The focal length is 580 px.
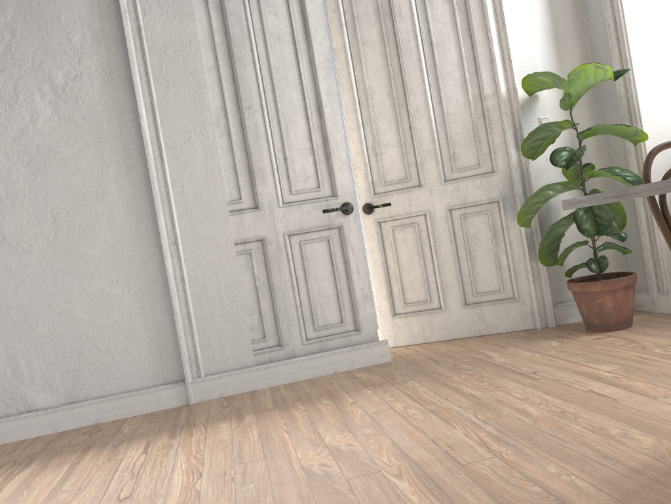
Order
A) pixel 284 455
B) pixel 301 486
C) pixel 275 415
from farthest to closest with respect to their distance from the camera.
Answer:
pixel 275 415, pixel 284 455, pixel 301 486

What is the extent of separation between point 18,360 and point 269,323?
1414mm

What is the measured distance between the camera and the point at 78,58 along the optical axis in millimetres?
3338

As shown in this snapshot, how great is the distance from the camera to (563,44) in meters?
3.93

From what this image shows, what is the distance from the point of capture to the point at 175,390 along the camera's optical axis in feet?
11.1

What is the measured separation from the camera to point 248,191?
11.6 feet

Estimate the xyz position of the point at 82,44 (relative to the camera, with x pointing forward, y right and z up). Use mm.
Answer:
(3344, -1453, 1218)

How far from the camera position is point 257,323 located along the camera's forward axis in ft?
11.6

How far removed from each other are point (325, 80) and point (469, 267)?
5.11 feet

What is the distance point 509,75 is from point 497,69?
3.6 inches

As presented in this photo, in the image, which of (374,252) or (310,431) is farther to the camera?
(374,252)

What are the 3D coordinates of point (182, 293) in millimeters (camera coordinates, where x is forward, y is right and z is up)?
(3418, -900, -211)

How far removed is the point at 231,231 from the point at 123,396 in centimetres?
113

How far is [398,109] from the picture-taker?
3.99 m

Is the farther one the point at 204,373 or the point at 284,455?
the point at 204,373

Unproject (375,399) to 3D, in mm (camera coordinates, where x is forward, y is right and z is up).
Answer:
(2815, 195, -688)

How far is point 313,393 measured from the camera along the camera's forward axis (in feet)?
10.3

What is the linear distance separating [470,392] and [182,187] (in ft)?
6.54

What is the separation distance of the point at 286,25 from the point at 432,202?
148 centimetres

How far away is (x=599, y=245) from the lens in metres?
3.95

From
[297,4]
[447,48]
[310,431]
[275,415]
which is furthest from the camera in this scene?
[447,48]

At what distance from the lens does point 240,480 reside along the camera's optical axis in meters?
2.06

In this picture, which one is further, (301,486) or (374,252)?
(374,252)
